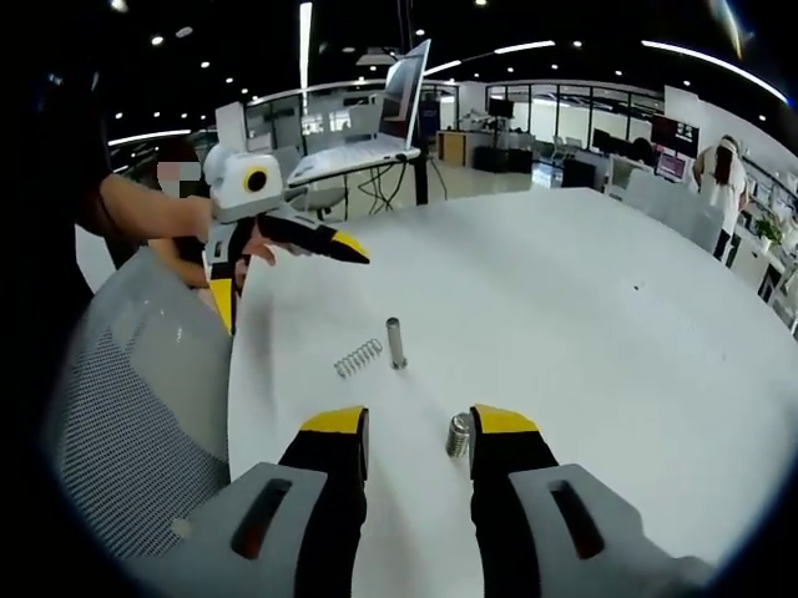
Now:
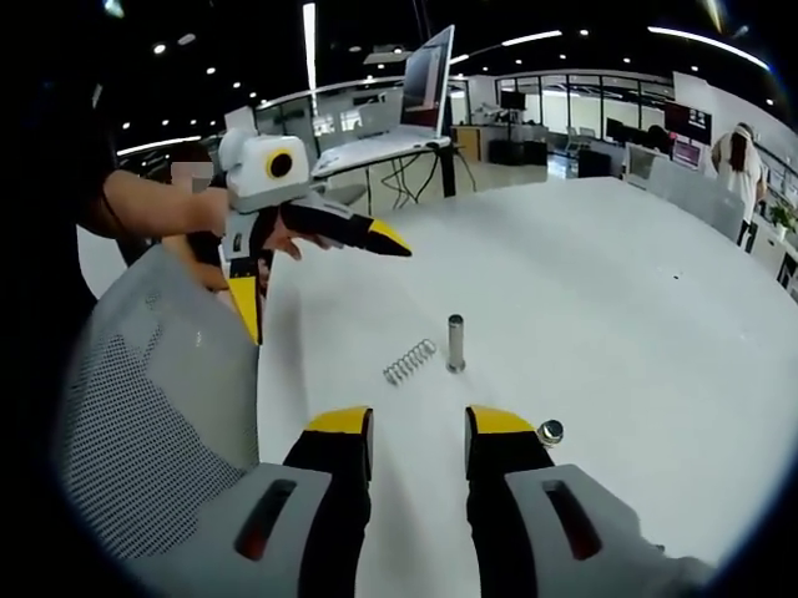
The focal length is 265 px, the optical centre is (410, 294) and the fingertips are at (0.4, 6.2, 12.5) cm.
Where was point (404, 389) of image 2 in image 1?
[352, 382]
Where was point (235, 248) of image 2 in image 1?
[215, 254]
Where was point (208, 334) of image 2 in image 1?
[188, 329]
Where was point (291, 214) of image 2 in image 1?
[266, 224]
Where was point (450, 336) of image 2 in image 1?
[389, 337]
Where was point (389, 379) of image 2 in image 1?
[339, 372]
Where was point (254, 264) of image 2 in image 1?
[232, 268]
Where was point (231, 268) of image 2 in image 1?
[212, 271]
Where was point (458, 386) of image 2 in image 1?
[400, 382]
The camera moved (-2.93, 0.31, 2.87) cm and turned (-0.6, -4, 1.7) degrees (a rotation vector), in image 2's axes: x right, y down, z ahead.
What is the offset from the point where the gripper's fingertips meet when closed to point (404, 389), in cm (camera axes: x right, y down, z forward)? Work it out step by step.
Match in image 1: (352, 382)
Lens distortion: too large to triangulate
Estimated depth ~ 21.5 cm
Right of the camera ~ -0.5 cm
Down from the camera ~ 8.0 cm
Offset = (right, down, depth) - fingertips = (-0.5, 8.0, 21.5) - (0.4, 6.2, 12.5) = (-0.9, 1.8, 9.0) cm
Is that point where the fingertips would close? no
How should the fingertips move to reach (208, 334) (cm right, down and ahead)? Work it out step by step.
Match in image 1: (188, 329)
Lens distortion: too large to triangulate
Estimated depth ~ 21.9 cm
Right of the camera ~ -21.4 cm
Down from the camera ~ 4.2 cm
Offset = (right, down, depth) - fingertips = (-21.4, 4.2, 21.9) - (0.4, 6.2, 12.5) = (-21.8, -2.0, 9.4) cm
Is that point where the fingertips would close? no
